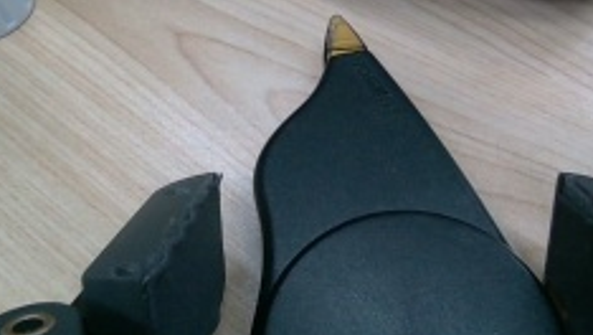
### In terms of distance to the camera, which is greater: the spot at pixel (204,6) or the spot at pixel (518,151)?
The spot at pixel (204,6), I'd say.

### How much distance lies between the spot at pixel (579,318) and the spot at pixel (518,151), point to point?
The distance is about 4.9 centimeters.

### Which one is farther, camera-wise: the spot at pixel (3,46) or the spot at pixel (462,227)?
The spot at pixel (3,46), it's more distant.

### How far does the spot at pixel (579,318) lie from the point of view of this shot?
Roughly 7.8 centimeters from the viewpoint.

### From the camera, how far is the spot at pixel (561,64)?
Roughly 13.0 centimeters from the viewpoint.

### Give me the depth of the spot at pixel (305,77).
I'd say 13.4 centimeters.

